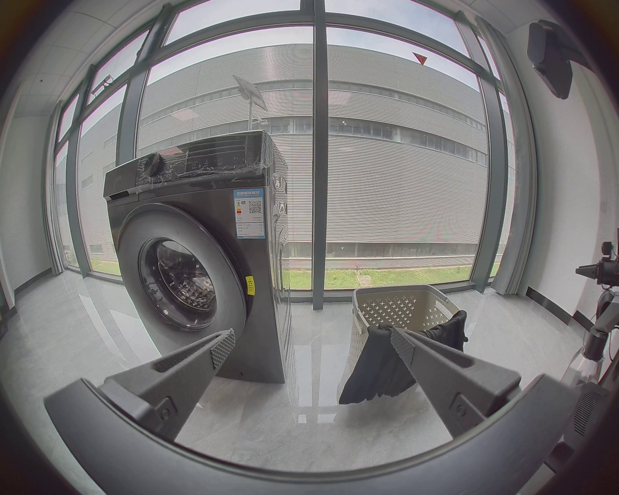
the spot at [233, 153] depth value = 30.5 centimeters
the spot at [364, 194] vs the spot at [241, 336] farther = the spot at [364, 194]
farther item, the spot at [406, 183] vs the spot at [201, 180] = the spot at [406, 183]
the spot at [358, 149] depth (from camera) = 88.6 centimeters
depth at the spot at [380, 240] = 106.2 centimeters
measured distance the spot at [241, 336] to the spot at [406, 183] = 118.7 centimeters
